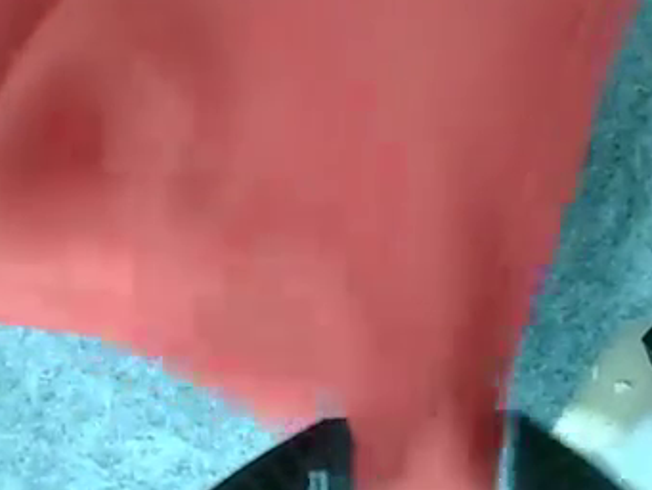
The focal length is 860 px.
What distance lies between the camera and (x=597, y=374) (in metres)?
0.190

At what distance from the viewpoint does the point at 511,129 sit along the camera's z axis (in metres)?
0.151

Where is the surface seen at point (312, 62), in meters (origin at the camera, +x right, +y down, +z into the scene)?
(-0.002, -0.029, 0.141)

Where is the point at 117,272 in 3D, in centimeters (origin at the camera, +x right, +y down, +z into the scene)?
(-3.6, 0.5, 15.3)

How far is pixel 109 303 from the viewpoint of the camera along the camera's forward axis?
0.155m

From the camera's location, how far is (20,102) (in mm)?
143

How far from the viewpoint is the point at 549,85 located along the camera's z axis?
15.3 cm

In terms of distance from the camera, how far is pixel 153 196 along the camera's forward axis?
0.148 meters

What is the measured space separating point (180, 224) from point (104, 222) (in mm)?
12

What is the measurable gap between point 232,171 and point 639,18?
77 millimetres

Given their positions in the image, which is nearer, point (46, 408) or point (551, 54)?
point (551, 54)

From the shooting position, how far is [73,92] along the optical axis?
14.0 centimetres

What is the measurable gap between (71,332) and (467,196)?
0.248ft

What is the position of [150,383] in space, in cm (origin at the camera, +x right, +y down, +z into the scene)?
(-3.5, 2.8, 17.7)

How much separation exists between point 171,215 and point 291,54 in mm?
34

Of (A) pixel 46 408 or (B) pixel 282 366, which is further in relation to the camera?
(A) pixel 46 408

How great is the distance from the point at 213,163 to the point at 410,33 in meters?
0.039

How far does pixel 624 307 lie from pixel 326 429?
82mm

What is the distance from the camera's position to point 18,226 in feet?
0.482

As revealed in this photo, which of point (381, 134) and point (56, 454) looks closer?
point (381, 134)

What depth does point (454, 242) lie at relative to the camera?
14.5cm
